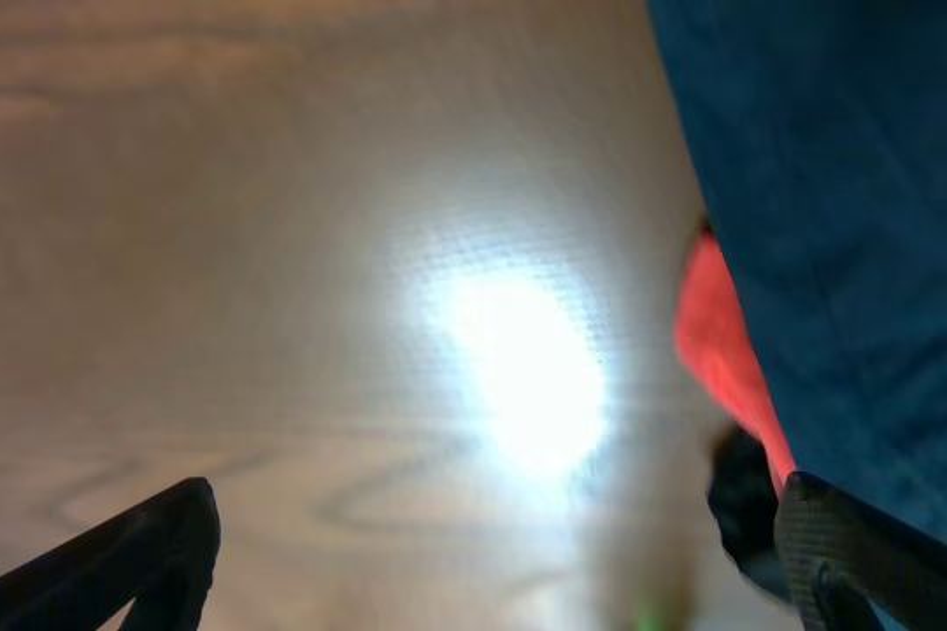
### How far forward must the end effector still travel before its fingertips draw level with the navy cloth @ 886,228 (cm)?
Approximately 10.1 centimeters.

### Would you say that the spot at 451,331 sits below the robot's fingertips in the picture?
No.

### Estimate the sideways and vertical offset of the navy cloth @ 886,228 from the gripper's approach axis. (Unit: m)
0.123 meters right, then 0.022 meters up.

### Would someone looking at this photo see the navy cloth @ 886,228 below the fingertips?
No.

